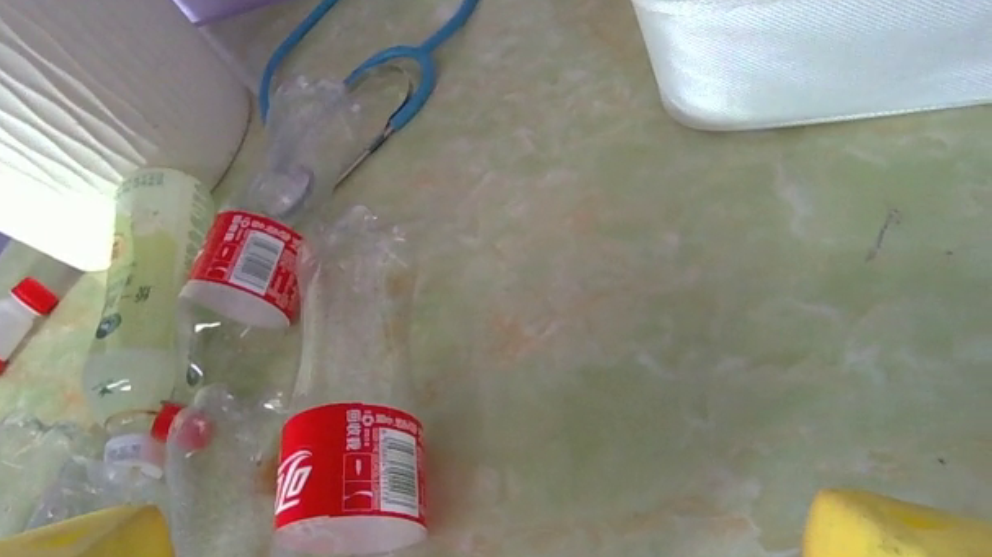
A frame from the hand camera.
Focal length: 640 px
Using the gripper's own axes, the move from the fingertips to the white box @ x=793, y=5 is 12.3 cm right, 6.6 cm up and 19.9 cm forward.
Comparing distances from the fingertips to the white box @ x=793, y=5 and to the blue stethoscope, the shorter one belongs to the white box.
